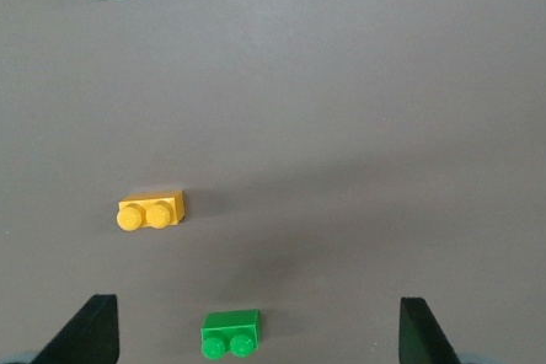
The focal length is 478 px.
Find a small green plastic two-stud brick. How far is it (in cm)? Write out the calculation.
Position in the image: (230, 335)
Edges: (201, 337), (259, 332)
Span in the image = √((259 - 201)² + (337 - 332)²) = 58 px
Actual span ≈ 6.5 cm
Depth = focal length · actual span / span in the image = 478 · 6.5 / 58 = 53.6 cm
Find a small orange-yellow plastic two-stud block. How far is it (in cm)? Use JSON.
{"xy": [151, 213], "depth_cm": 50.8}
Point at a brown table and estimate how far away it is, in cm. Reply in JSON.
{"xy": [448, 73], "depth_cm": 54.2}
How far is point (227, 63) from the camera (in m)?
0.541
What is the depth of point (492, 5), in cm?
53.4
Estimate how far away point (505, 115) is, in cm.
54.7
